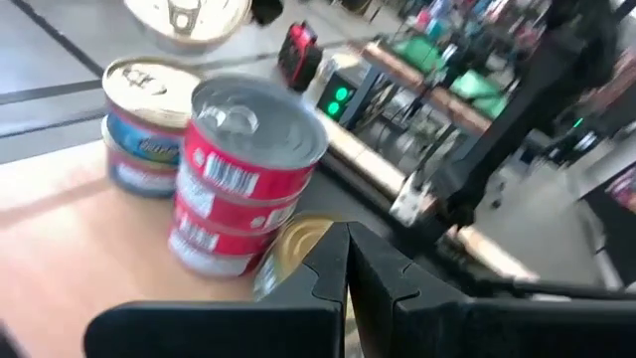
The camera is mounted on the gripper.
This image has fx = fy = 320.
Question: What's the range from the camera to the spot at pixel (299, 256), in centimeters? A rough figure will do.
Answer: Somewhere near 22 centimeters.

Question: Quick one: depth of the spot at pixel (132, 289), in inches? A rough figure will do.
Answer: It's about 8 inches away.

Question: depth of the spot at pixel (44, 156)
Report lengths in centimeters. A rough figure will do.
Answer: 25 centimeters, roughly.

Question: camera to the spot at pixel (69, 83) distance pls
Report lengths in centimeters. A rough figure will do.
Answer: 166 centimeters or so.

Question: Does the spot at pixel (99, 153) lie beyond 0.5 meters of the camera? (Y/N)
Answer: N.

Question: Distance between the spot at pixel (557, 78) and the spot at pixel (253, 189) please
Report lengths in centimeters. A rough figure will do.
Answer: Roughly 43 centimeters.

